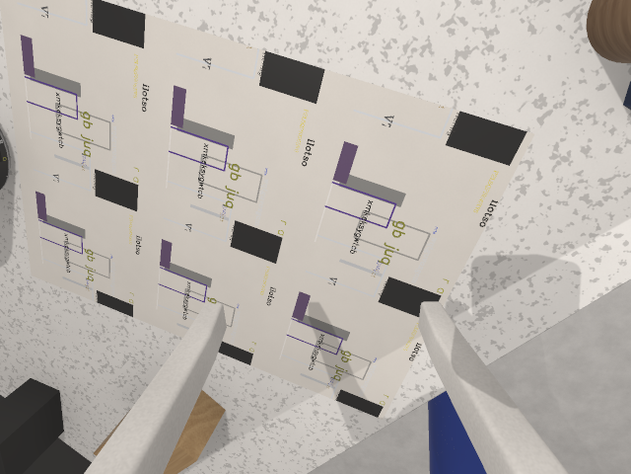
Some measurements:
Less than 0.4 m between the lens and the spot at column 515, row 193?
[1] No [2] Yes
[2] Yes
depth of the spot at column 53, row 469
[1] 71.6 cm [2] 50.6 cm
[2] 50.6 cm
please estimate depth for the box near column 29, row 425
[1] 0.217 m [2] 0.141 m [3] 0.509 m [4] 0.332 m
[4] 0.332 m
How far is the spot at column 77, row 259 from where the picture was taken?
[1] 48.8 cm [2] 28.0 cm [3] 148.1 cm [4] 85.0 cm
[2] 28.0 cm
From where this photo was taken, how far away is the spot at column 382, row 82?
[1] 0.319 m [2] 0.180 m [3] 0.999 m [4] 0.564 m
[2] 0.180 m
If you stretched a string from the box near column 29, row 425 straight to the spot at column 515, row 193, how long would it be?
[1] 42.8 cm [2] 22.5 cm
[1] 42.8 cm
